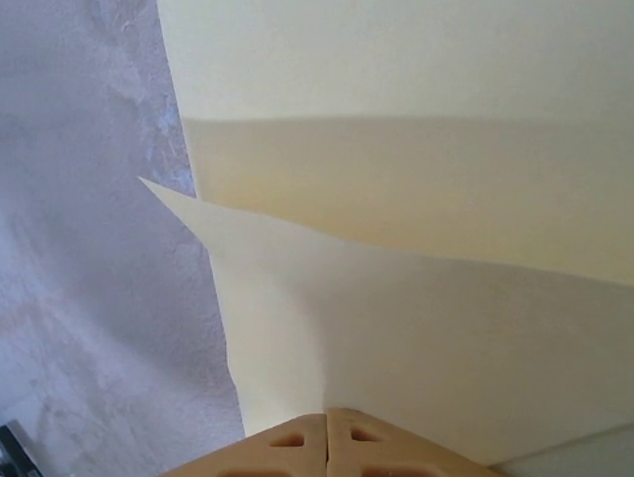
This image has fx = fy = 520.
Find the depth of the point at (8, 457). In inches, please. 17.4 inches.
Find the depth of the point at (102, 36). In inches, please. 4.1 inches.
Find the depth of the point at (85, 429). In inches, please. 9.5 inches.
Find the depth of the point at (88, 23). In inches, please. 4.2 inches.
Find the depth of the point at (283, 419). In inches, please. 4.1 inches.
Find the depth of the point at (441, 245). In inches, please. 2.5 inches.
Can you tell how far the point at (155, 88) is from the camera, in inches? 3.8 inches.
